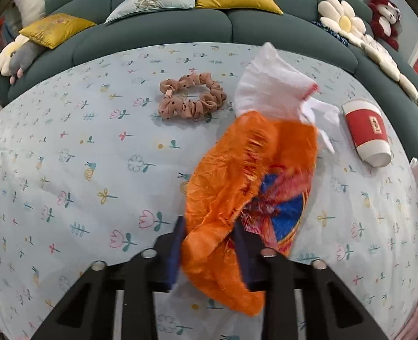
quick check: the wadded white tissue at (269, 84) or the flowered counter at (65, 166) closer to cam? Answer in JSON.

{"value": "wadded white tissue"}

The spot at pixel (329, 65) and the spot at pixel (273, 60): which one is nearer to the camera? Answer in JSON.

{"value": "spot at pixel (273, 60)"}

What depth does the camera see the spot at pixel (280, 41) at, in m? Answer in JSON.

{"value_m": 0.528}

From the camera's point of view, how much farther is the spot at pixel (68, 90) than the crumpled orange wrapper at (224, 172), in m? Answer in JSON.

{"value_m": 0.102}

